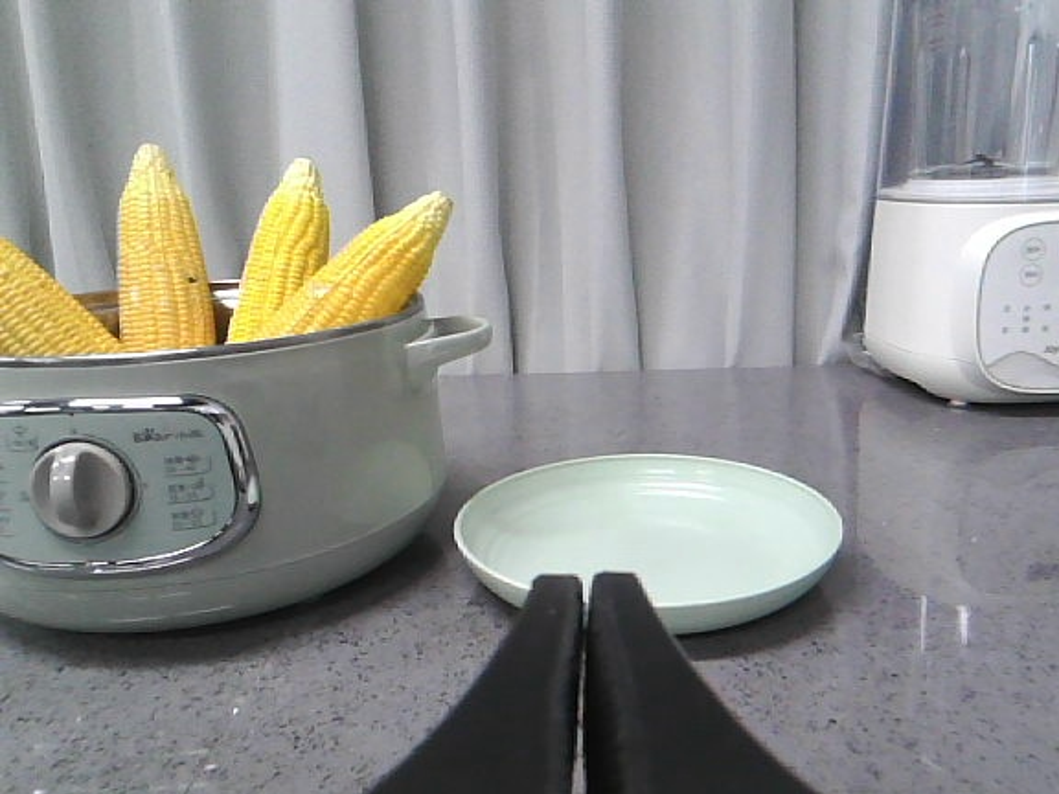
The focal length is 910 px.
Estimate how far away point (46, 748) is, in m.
0.342
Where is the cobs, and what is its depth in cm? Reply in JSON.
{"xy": [162, 249], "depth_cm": 52.5}
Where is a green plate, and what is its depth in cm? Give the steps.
Location: (648, 537)
Opposite edges: (462, 508), (828, 569)
Apparent span = sqrt((828 - 462)^2 + (569 - 508)^2) = 371 px
Real span ≈ 19.2 cm
Distance from the camera = focal length * real span / apparent span = 910 * 19.2 / 371 = 47.1 cm
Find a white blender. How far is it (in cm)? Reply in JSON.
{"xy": [1015, 204], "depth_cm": 69.3}
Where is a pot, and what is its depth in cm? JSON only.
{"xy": [204, 478], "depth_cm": 37.5}
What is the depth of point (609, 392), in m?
0.834
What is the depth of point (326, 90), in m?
0.837
